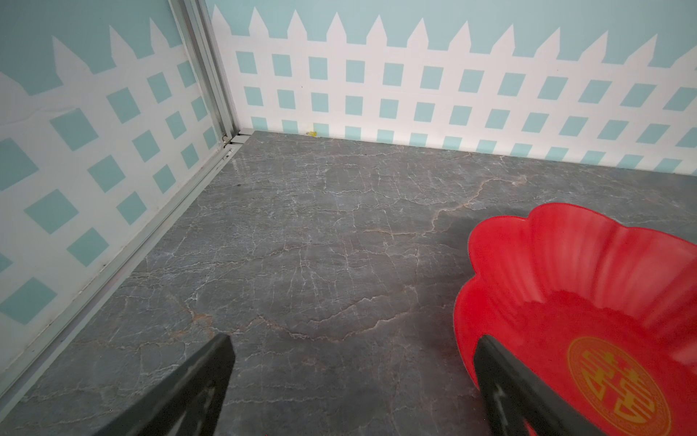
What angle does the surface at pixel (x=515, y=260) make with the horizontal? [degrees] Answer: 48°.
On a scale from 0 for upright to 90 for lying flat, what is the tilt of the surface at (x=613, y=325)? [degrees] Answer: 89°.
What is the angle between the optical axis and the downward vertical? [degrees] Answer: 45°.
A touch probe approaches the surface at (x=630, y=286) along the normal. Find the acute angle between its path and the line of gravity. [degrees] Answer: 41°.
